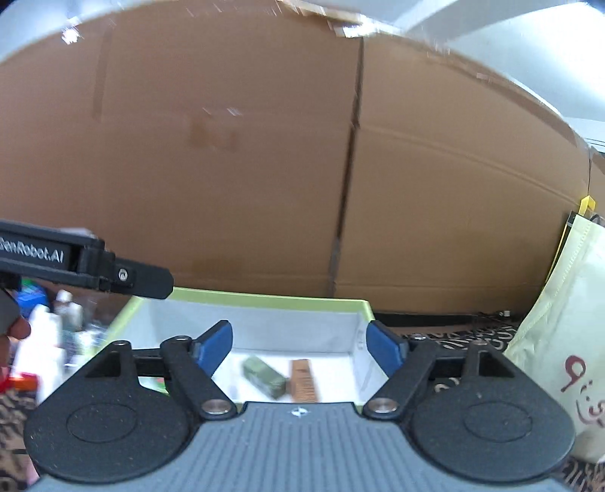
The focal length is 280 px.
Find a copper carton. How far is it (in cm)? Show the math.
Position in the image: (302, 380)
Edges: (288, 385), (313, 379)
Size in the image = sqrt((313 - 288)**2 + (385 - 379)**2) = 26 px
Actual size ~ 2.9 cm
Distance = focal length * actual size / size in the image = 280 * 2.9 / 26 = 31.2 cm
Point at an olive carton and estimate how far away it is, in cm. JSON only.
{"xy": [264, 377], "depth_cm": 29.9}
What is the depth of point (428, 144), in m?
0.390
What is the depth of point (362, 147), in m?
0.371
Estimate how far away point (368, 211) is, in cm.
41.2
